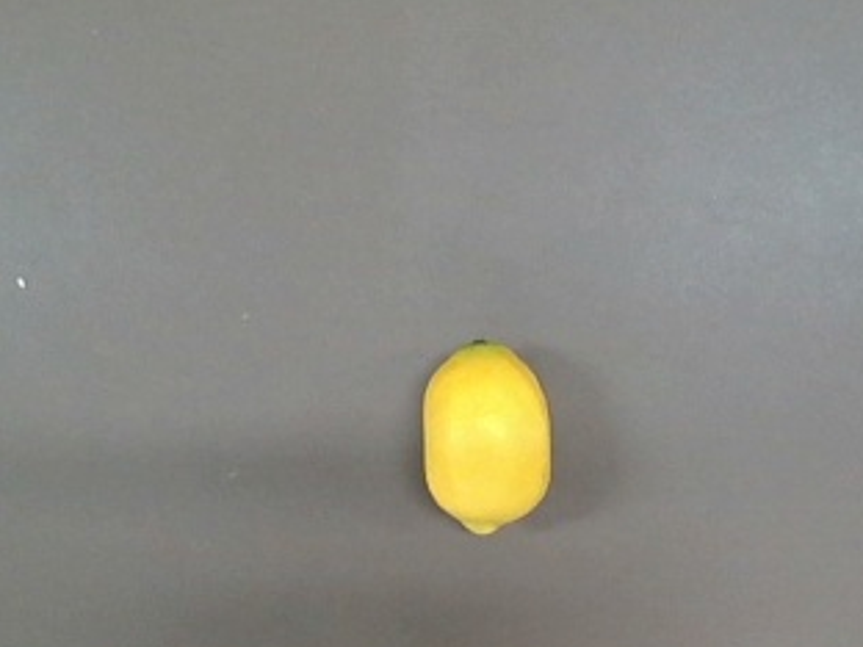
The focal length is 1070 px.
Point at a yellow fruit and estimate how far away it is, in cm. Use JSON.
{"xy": [482, 394], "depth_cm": 48.2}
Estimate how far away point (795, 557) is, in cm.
54.7
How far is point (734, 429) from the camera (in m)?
0.537
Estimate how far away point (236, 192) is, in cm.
53.2
